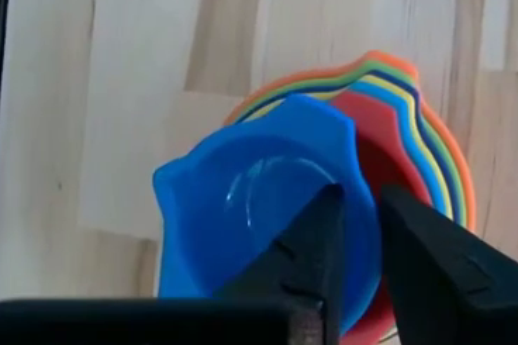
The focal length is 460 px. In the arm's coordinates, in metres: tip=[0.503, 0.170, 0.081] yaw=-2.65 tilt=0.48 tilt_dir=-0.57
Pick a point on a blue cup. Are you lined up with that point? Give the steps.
Blue cup: at (255, 211)
Going straight down, the gripper lands at: (397, 179)
Error right in the picture ≈ -0.029 m
Error up in the picture ≈ -0.004 m
Picture right, in the arm's axes = (cos(yaw), sin(yaw)) = (cos(-2.65), sin(-2.65)) = (-0.882, -0.472)
Picture up, in the arm's axes = (-sin(yaw), cos(yaw)) = (0.472, -0.882)
Move = error right × picture right + error up × picture up = -0.029 × (-0.882, -0.472) + (-0.004) × (0.472, -0.882) = (0.024, 0.017) m
New position = tip + move = (0.503, 0.170) + (0.024, 0.017) = (0.527, 0.187) m
Length of the move = √(0.024² + 0.017²) = 0.029 m
Lined up (within 0.02 m)? 0.029 ≥ 0.02, so no
